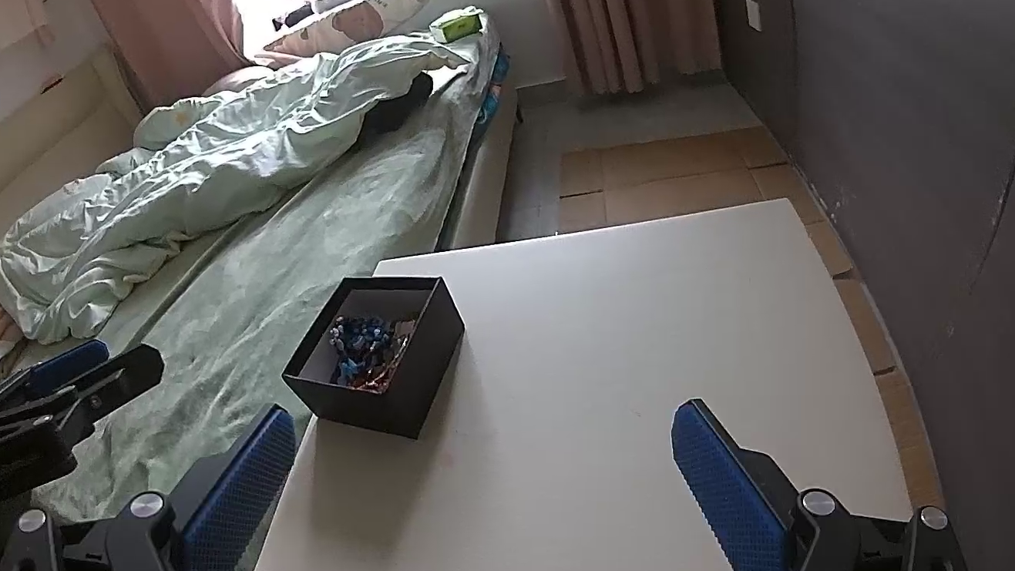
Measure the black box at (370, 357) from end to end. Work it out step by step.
Physical span ≈ 13.3 cm
Opposite edges: (342, 422), (407, 277)
Apparent span = √((407 - 342)² + (422 - 277)²) = 159 px
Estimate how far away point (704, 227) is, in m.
0.404
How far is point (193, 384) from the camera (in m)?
0.462
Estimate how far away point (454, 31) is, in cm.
128.0
